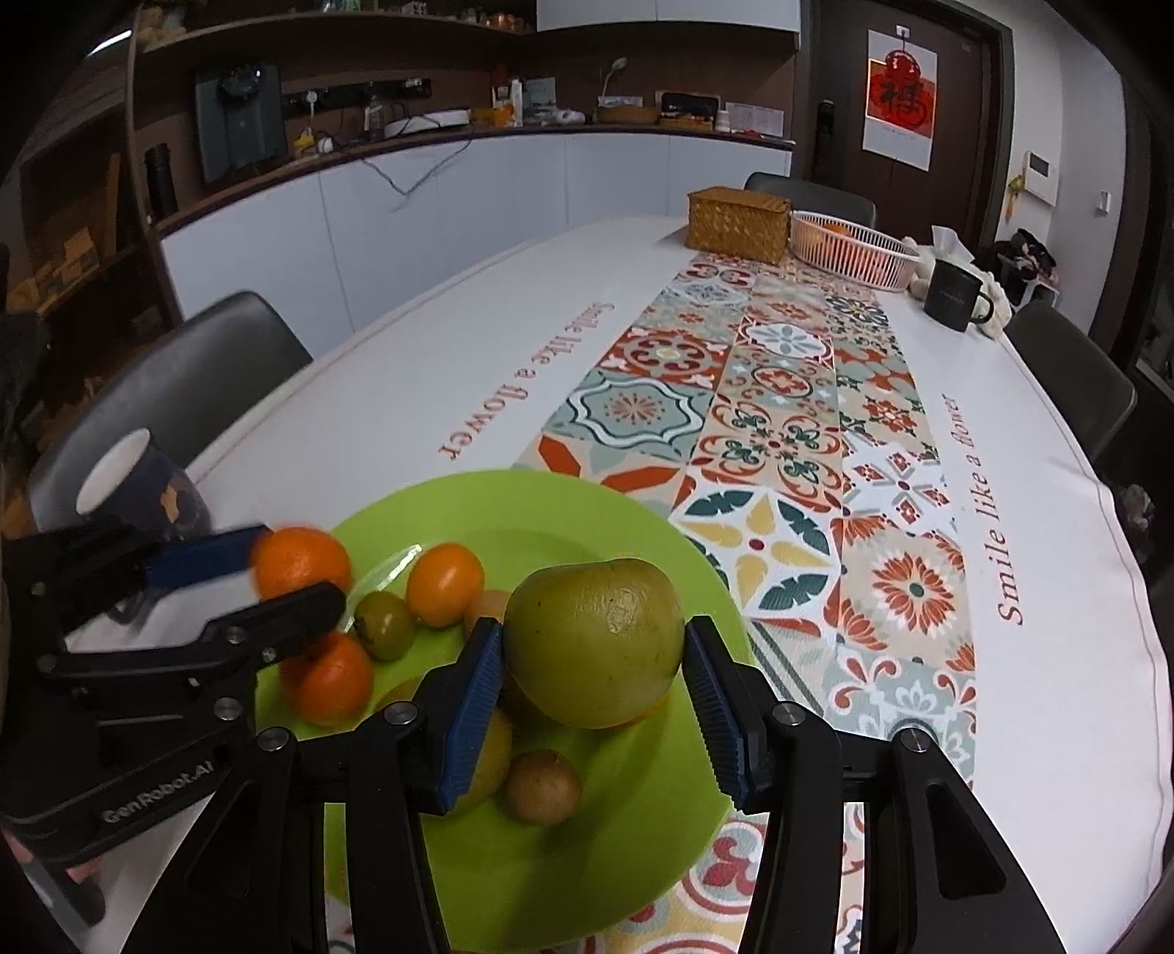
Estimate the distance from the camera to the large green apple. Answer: 0.099 m
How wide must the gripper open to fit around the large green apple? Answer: 0.045 m
